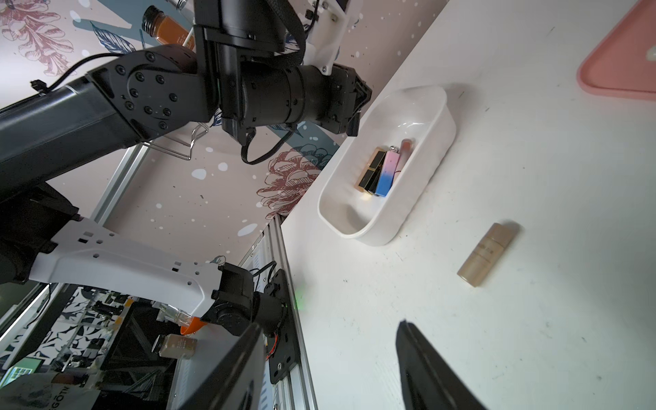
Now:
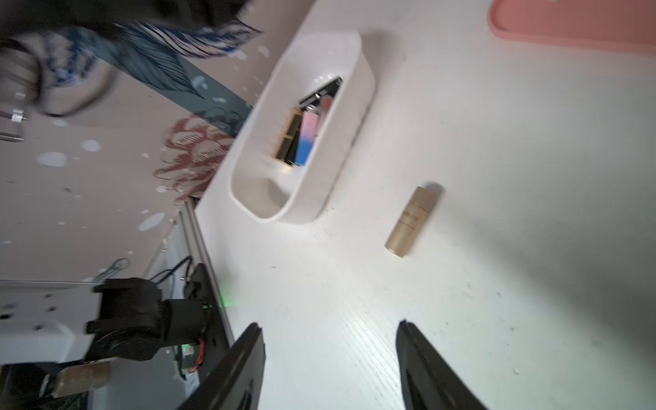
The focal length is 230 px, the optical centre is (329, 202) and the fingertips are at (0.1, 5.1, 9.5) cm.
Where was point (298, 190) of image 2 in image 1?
[378, 215]
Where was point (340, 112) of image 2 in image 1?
[421, 153]
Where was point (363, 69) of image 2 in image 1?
[446, 119]
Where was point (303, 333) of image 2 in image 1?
[367, 345]
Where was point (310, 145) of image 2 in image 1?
[390, 178]
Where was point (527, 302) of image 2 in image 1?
[617, 352]
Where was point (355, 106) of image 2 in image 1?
[436, 148]
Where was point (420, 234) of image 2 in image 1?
[496, 267]
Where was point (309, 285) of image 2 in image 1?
[377, 301]
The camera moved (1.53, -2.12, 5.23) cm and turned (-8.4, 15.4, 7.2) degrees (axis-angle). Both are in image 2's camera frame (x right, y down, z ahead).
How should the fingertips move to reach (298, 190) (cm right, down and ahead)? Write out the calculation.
Same point in image 1: (378, 215)
Lens distortion: small
Without the rotation = (378, 215) rotated by (8.4, -15.4, -7.2) degrees = (315, 179)
Shift in x = 315 - 298 = 17 px
Pixels from centre = 315 - 329 = -14 px
Depth = (focal length * move right - pixels from centre * move ahead) / shift = (230 * 1.53 - (-14) * 5.23) / 17 = (351.9 - (-73.22)) / 17 = 425.12 / 17 = 25.0 cm
Right of the camera = (x - centre x) * depth / focal length = (298 - 329) * 25.0 / 230 = -3.4 cm
Down from the camera = (y - centre y) * depth / focal length = (190 - 202) * 25.0 / 230 = -1.3 cm
From the fingertips = (right, down, depth) - fingertips = (-3.4, -1.3, 25.0) - (0.1, 5.1, 9.5) = (-3.5, -6.4, 15.5) cm
If I closed now, would that point be between the fingertips? no
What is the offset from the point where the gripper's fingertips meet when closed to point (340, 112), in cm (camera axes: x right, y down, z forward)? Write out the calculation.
Same point in image 1: (421, 153)
Lens distortion: small
Without the rotation = (421, 153) rotated by (8.4, -15.4, -7.2) degrees = (349, 113)
Shift in x = 349 - 340 = 9 px, too small to triangulate
Estimated depth: about 25.8 cm
Right of the camera: about 1.2 cm
Down from the camera: about -9.4 cm
From the fingertips = (right, down, depth) - fingertips = (1.2, -9.4, 25.8) - (0.1, 5.1, 9.5) = (1.1, -14.5, 16.3) cm
If I closed now, would that point be between the fingertips? no
